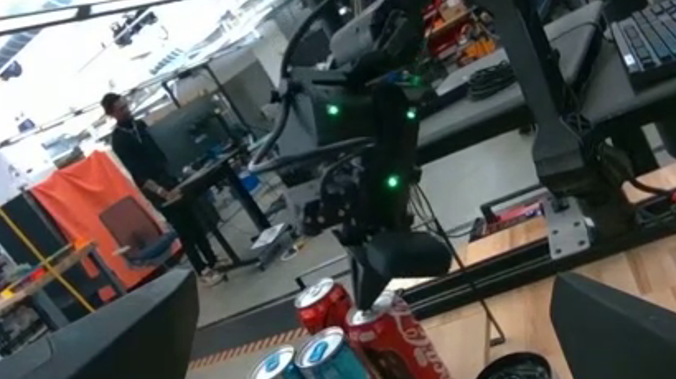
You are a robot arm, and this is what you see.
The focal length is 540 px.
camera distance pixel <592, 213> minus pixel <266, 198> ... -4.5 m
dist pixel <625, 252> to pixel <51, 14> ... 4.2 m
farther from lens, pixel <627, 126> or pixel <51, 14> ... pixel <51, 14>
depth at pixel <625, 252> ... 0.7 m
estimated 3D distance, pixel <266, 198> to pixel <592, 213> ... 4.7 m
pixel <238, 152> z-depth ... 4.5 m
